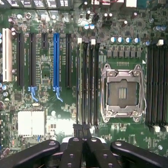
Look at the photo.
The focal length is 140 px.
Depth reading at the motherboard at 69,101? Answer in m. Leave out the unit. 0.248
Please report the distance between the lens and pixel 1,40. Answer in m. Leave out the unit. 0.225
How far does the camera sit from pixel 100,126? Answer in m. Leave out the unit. 0.254
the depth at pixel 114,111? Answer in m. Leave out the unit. 0.250
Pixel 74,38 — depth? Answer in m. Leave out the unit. 0.244
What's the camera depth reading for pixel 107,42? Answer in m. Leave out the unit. 0.250
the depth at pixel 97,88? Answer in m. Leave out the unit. 0.249
